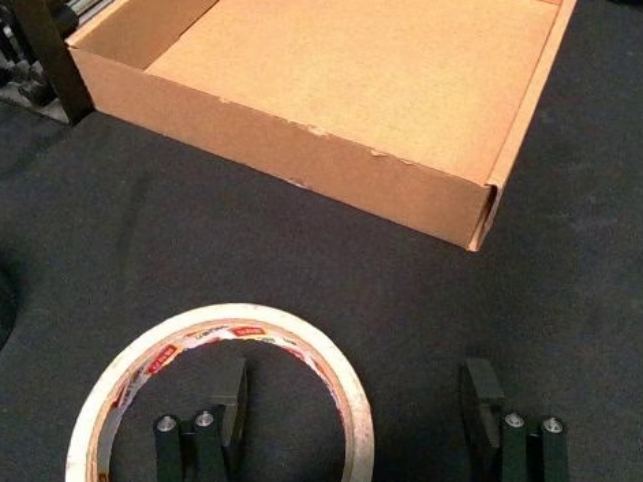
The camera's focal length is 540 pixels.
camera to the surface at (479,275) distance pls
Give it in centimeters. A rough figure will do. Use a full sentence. The surface at (479,275) lies at roughly 21 centimeters from the camera.
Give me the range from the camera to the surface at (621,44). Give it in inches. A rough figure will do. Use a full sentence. From the viewpoint of this photo, the surface at (621,44) is 11 inches away.
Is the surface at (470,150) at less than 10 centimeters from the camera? no
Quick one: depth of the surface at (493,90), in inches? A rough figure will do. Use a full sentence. The range from the camera to the surface at (493,90) is 10 inches.
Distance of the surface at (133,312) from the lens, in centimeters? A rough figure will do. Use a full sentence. From the viewpoint of this photo, the surface at (133,312) is 20 centimeters away.
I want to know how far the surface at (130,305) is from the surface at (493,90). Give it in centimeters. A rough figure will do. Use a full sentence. Measured point to point, the surface at (130,305) and the surface at (493,90) are 20 centimeters apart.
